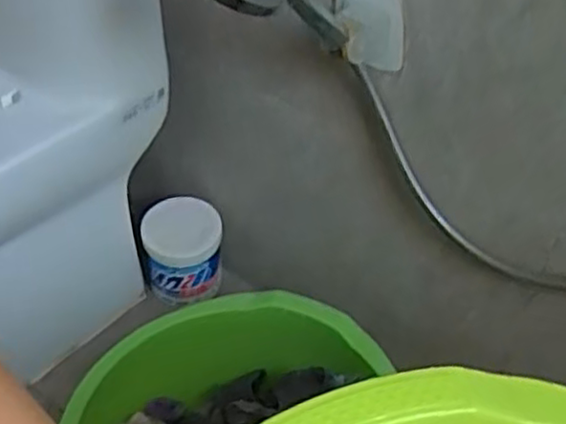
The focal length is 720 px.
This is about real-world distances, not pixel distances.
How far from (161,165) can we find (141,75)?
0.821 ft

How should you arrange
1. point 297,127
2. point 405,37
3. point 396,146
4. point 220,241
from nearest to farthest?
point 405,37
point 396,146
point 297,127
point 220,241

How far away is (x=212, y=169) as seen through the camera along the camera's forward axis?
3.407ft

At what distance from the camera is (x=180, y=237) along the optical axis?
0.984 m

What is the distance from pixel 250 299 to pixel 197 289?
0.196 m

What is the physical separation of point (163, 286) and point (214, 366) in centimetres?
21.2

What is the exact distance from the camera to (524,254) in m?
0.749

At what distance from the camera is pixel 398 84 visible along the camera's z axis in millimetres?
744

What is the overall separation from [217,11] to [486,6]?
0.296 meters

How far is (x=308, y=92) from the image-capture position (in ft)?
2.750

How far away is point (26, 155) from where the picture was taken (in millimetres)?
740

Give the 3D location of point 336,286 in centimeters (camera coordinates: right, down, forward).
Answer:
(7.4, 10.5, 100.3)

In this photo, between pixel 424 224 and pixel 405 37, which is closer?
pixel 405 37

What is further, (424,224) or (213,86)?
(213,86)

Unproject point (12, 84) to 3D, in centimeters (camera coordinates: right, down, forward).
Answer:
(-30.3, -14.3, 81.0)

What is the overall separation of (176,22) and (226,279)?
407 millimetres

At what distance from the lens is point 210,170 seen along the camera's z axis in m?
1.040

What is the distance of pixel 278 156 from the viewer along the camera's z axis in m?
0.953

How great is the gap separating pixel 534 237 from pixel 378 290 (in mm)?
263

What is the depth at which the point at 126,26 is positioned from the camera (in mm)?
794

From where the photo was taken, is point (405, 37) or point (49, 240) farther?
point (49, 240)

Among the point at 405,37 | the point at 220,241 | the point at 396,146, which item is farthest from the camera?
the point at 220,241

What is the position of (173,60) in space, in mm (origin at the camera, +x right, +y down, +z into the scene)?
(-139, -193, 913)
